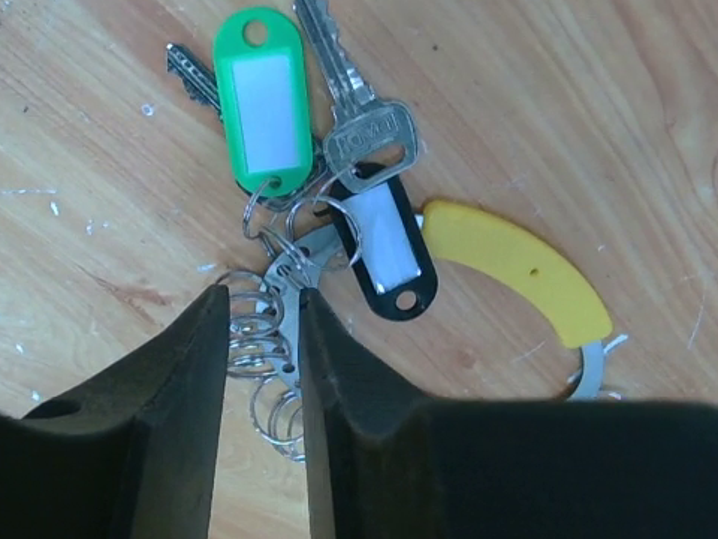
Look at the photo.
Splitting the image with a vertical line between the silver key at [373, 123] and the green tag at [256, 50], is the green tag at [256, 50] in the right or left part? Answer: left
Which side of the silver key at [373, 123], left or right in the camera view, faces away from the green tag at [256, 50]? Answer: right
